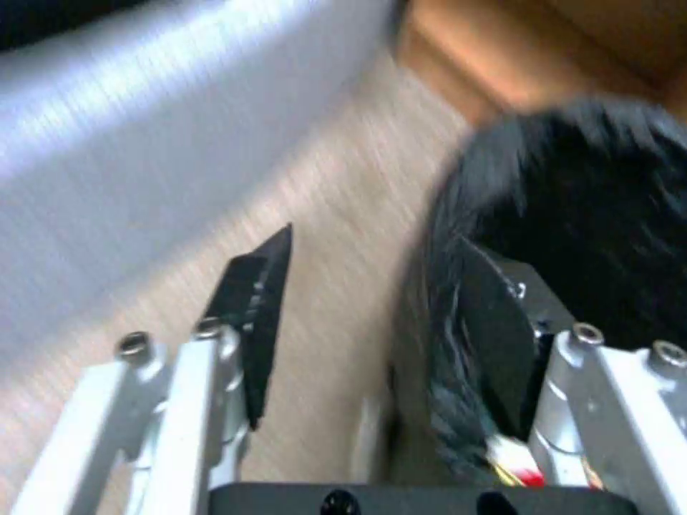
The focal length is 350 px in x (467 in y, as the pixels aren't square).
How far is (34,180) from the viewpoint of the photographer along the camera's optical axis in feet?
0.789

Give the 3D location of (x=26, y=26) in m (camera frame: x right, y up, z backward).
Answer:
(-0.217, 0.119, -0.237)

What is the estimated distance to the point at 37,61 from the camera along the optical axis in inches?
9.24

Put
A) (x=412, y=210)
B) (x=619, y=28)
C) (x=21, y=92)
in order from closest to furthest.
(x=21, y=92) → (x=412, y=210) → (x=619, y=28)

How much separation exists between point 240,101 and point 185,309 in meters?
0.175

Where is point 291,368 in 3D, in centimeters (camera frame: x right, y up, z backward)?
(-5.6, -9.0, -37.7)

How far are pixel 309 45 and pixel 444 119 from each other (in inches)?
11.18

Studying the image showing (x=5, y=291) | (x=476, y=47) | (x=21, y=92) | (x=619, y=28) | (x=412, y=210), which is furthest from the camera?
(x=619, y=28)

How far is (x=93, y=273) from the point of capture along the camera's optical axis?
32.9cm

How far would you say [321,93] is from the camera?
1.595 ft

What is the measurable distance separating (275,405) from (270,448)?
3.1cm

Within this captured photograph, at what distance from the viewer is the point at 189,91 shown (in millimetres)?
291

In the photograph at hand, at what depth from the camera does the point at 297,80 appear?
0.412m

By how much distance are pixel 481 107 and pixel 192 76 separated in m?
0.468

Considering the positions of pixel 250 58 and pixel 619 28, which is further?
pixel 619 28

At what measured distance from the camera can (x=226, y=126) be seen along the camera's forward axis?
1.152 feet

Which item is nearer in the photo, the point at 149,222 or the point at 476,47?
the point at 149,222

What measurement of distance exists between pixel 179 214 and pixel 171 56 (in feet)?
0.447

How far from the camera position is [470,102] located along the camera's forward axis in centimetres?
58.9

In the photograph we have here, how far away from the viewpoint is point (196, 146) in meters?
0.334

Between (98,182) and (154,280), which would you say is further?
(154,280)

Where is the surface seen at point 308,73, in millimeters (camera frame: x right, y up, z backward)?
(-43, 169, -428)

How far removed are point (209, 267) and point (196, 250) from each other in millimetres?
22
